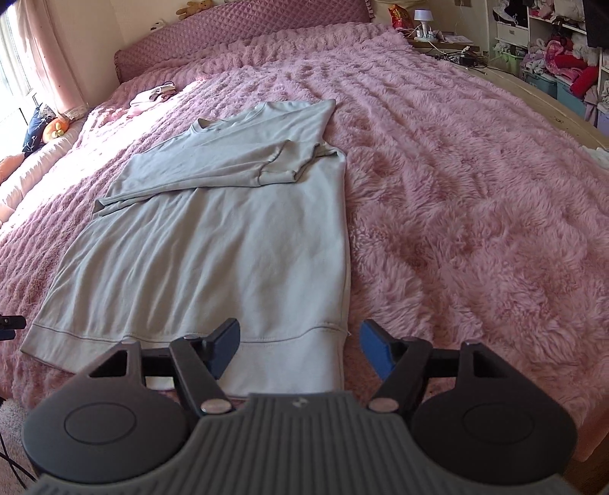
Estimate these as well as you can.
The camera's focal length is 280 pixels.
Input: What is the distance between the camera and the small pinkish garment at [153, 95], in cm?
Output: 124.9 cm
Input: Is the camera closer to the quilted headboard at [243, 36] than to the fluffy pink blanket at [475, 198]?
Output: nope
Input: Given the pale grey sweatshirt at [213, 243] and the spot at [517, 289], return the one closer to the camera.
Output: the spot at [517, 289]
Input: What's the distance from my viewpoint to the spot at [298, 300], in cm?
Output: 24.1 cm
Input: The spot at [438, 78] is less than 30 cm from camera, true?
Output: nope
